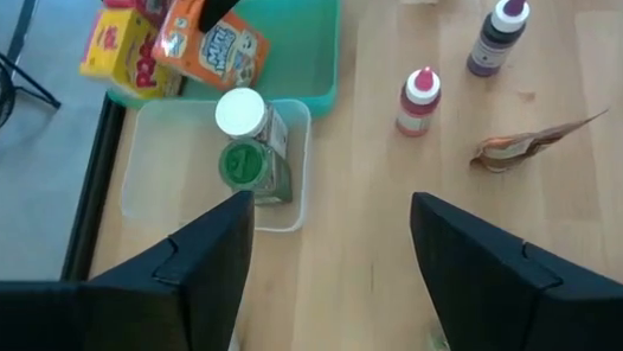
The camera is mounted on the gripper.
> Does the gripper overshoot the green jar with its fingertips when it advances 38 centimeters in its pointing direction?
Yes
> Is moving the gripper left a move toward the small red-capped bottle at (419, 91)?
No
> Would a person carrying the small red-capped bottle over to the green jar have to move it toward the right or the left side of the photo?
left
